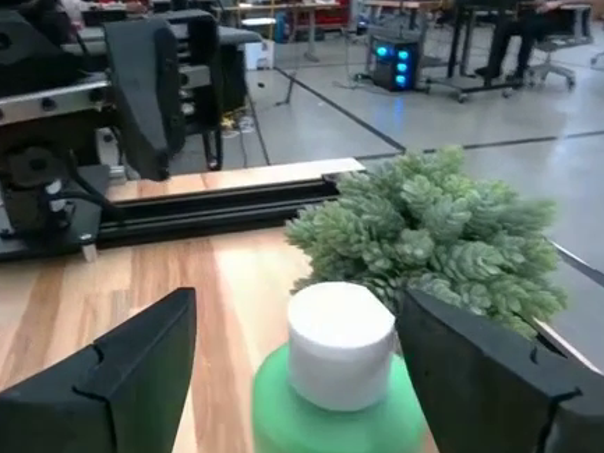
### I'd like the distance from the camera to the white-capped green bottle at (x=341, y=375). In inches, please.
4

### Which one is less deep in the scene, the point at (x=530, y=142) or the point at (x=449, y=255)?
point at (x=449, y=255)

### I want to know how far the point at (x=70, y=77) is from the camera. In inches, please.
7

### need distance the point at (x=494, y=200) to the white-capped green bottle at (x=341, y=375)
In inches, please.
7

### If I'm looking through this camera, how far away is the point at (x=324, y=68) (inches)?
216

